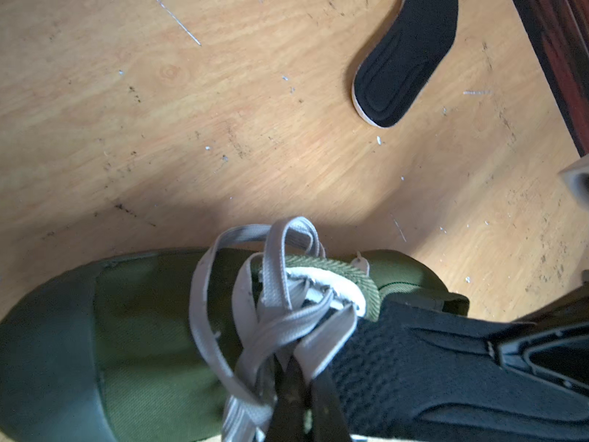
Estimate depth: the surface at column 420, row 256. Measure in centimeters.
The surface at column 420, row 256 is at a depth of 26.2 centimeters.
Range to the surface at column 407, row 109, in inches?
The camera is separated from the surface at column 407, row 109 by 10.4 inches.
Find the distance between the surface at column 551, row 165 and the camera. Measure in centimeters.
The z-distance from the camera to the surface at column 551, row 165 is 37.4 centimeters.
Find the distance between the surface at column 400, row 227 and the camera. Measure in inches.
The distance from the camera to the surface at column 400, row 227 is 10.1 inches.
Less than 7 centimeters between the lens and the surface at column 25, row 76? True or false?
false
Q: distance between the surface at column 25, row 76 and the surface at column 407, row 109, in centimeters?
In the real scene, the surface at column 25, row 76 and the surface at column 407, row 109 are separated by 30.7 centimeters, point to point.
